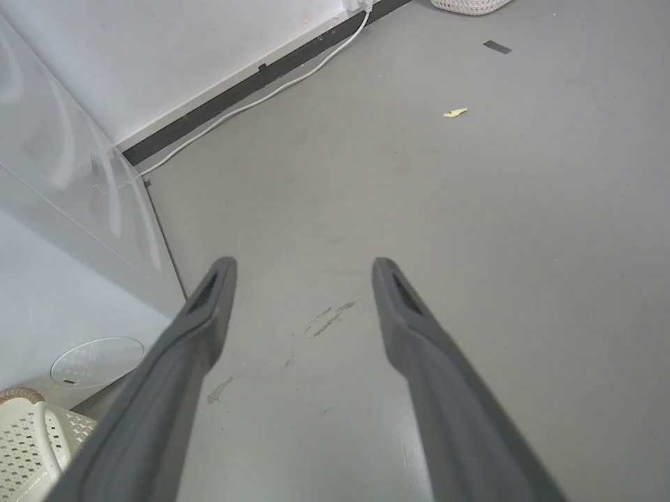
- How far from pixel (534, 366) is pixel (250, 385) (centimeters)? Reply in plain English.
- Around 36.0 centimeters.
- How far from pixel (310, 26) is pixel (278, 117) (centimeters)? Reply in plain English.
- Around 25.0 centimeters.
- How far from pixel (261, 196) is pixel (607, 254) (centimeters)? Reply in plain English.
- Around 54.5 centimeters.
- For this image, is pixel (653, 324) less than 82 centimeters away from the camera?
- Yes.
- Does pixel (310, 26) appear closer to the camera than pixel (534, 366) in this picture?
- No.
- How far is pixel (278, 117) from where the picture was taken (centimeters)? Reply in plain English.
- The camera is 78.3 centimeters from pixel (278, 117).
